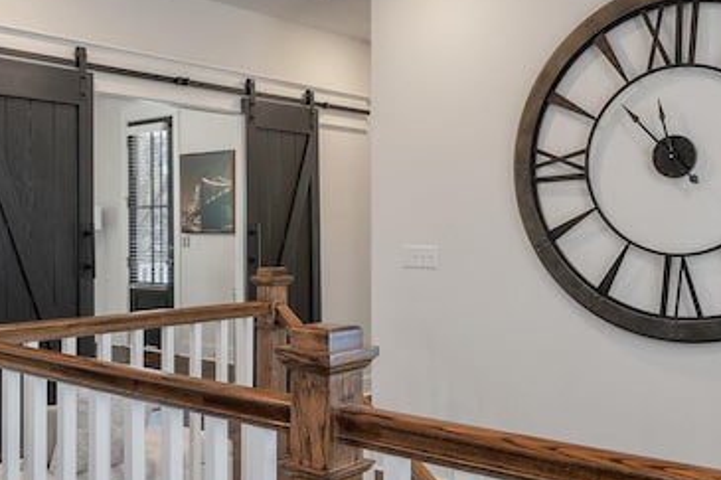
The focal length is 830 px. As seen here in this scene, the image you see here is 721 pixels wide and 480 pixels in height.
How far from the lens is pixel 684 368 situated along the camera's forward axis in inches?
127

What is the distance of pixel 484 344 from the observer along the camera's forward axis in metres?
3.79

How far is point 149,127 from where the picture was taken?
296 inches

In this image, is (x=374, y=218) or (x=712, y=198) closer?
(x=712, y=198)

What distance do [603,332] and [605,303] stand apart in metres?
0.14

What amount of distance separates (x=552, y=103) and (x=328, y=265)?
235cm

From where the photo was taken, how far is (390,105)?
4130 millimetres

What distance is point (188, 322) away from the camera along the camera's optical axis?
3.01 metres

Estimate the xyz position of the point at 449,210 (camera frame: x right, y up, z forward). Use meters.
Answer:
(0.42, 0.14, 3.92)

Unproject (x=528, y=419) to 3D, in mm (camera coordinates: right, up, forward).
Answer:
(740, -794, 3632)

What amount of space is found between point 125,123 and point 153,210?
0.88 m

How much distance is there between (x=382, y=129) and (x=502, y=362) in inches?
51.3

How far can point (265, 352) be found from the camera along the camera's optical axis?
3.30 m

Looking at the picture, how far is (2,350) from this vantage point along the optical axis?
6.47ft

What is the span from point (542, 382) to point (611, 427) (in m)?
0.35

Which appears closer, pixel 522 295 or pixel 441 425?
pixel 441 425

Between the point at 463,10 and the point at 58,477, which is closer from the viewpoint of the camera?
the point at 58,477

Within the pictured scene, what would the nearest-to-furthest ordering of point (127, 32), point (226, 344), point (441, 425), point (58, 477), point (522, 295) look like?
point (441, 425) < point (58, 477) < point (226, 344) < point (522, 295) < point (127, 32)

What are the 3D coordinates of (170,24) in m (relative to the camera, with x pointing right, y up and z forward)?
(-1.06, 1.20, 4.62)

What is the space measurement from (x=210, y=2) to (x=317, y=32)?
88cm

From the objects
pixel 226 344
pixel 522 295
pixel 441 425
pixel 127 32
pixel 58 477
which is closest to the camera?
pixel 441 425

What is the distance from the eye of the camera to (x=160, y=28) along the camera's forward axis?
4567 mm

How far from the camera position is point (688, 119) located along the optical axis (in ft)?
10.6
